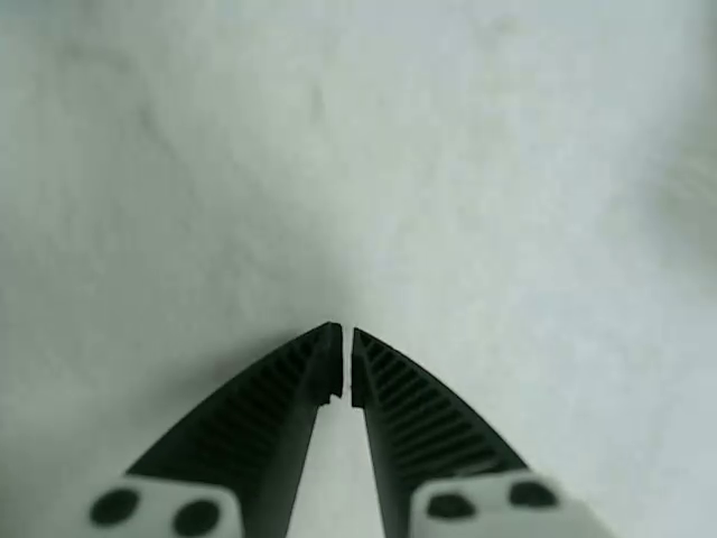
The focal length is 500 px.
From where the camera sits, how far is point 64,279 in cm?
12.7

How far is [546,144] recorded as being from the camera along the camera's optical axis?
0.460 feet

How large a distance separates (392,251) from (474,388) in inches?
1.72

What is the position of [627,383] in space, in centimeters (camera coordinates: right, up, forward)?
(7.3, -3.2, 14.3)

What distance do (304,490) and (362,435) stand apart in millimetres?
21

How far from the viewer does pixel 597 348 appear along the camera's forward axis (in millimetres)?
142

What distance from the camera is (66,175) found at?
12.7cm

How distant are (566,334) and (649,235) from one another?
3.7 cm

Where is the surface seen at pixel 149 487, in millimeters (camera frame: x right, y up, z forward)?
(-33, -32, 75)

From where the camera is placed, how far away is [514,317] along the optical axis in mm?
140

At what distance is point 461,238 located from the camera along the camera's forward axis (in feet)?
0.452

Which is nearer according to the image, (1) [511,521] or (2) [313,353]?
(1) [511,521]

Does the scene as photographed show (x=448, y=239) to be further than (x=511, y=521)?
Yes

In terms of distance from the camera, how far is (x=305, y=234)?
0.134 metres

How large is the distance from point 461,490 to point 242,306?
3.00 inches

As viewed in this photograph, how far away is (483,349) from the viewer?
0.455 feet

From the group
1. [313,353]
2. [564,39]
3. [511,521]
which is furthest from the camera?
[564,39]

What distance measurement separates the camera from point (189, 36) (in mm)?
130

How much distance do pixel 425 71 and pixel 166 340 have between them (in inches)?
3.87

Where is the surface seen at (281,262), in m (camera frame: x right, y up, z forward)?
(-0.023, 0.002, 0.133)

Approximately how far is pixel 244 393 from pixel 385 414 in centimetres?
2.9

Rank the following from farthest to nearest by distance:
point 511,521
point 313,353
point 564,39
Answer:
point 564,39, point 313,353, point 511,521
